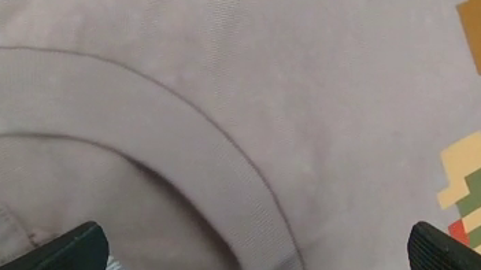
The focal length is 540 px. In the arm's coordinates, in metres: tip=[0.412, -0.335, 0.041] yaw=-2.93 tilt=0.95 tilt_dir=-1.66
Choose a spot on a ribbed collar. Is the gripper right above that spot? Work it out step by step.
Ribbed collar: pixel (244, 230)
Spot straight below the gripper: (230, 228)
Error right in the picture ~ 0.005 m
Error up in the picture ~ -0.002 m
Picture right, in the arm's axes = (cos(yaw), sin(yaw)) = (cos(-2.93), sin(-2.93)) = (-0.978, -0.210)
Picture up, in the arm's axes = (-sin(yaw), cos(yaw)) = (0.210, -0.978)
Move = error right * picture right + error up * picture up = 0.005 * (-0.978, -0.210) + (-0.002) * (0.210, -0.978) = (-0.005, 0.001) m
New position = tip + move = (0.412, -0.335) + (-0.005, 0.001) = (0.407, -0.334) m
Distance to move = sqrt((-0.005)**2 + 0.001**2) = 0.005 m
Lined up (within 0.02 m)? 0.005 < 0.02, so yes
